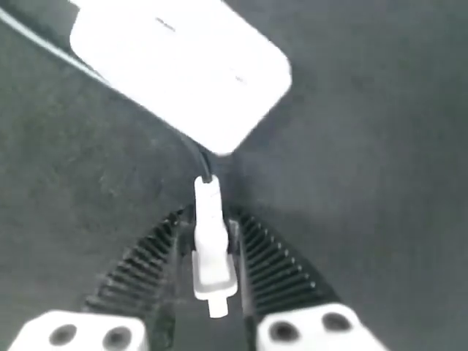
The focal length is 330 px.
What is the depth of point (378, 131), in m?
0.111
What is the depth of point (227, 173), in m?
0.121
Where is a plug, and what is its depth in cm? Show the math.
Position in the image: (213, 256)
Opposite edges: (210, 181), (216, 317)
Size in the image = √((216 - 210)² + (317 - 181)²) = 136 px
True size ≈ 5.0 cm
Distance = focal length × true size / size in the image = 330 × 5.0 / 136 = 12.1 cm
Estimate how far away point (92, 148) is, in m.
0.113
